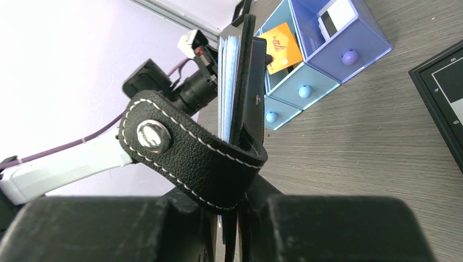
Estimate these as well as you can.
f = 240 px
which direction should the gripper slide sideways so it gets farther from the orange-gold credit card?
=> left
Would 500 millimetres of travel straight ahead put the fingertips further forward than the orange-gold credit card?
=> yes
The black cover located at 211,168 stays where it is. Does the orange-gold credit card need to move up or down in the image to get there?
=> down
